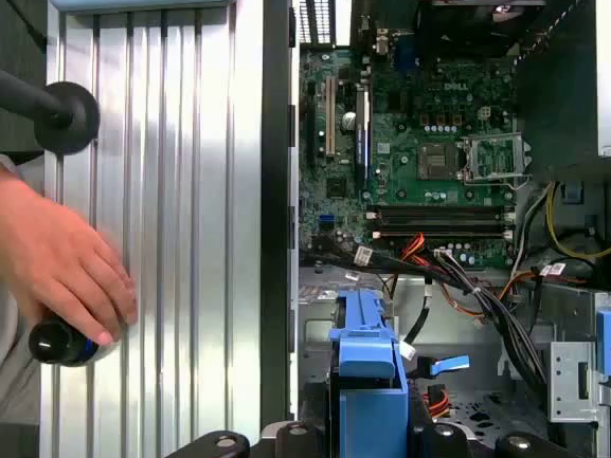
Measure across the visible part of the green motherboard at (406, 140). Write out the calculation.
Real size ≈ 19.6 cm
Endpoints: (401, 246), (411, 70)
Size in pixels = √((411 − 401)² + (246 − 70)²) = 176 px
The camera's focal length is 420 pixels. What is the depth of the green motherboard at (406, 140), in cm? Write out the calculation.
Distance = focal length × real size ÷ size in pixels = 420 × 19.6 ÷ 176 = 46.8 cm
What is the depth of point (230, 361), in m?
0.474
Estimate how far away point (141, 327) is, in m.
0.478
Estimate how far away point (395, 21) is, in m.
0.411
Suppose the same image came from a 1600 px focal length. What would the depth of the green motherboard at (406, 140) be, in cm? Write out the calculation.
Distance = focal length × real size ÷ size in pixels = 1600 × 19.6 ÷ 176 = 178.2 cm
